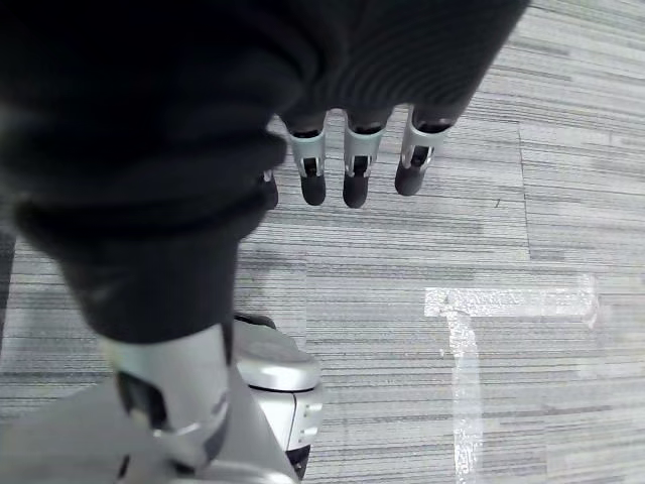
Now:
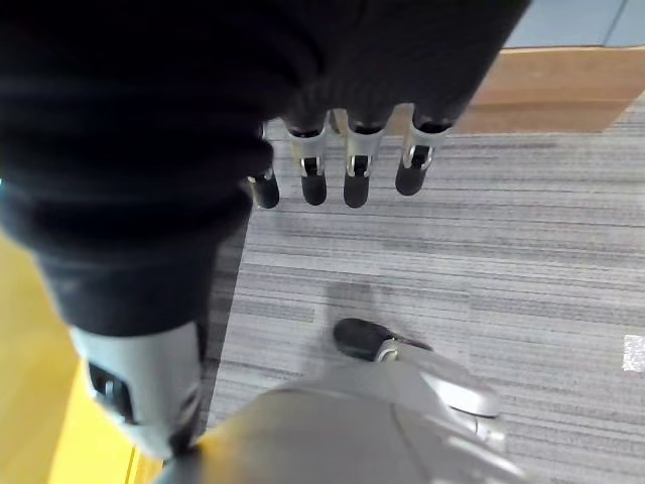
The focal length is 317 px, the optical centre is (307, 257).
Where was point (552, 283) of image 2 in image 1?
[363, 250]
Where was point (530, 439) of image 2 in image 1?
[350, 392]
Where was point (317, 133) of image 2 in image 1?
on the gripper
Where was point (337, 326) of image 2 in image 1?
hidden
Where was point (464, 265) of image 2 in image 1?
[290, 238]
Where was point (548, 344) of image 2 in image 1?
[361, 305]
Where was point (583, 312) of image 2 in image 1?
[386, 273]
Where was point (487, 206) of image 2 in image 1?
hidden
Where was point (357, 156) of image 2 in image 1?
on the gripper
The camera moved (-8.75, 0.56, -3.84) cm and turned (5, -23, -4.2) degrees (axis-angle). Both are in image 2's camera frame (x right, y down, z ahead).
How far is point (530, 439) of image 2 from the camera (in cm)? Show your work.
In image 1: (350, 392)
Lens distortion: small
Without the rotation = (350, 392) rotated by (-5, 23, 4.2) degrees = (487, 458)
Shift in x = 487 - 530 = -43 px
Pixels from centre = 487 - 307 = 180 px
Depth = (focal length · move right - pixels from centre · move ahead) / shift = (317 · (-8.75) - 180 · (-3.84)) / (-43) = (-2773.75 - (-691.2)) / (-43) = -2082.55 / (-43) = 48.4 cm
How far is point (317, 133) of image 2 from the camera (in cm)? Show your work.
In image 1: it moves with the camera, so can't triangulate
Depth by eye ≈ 14.5 cm
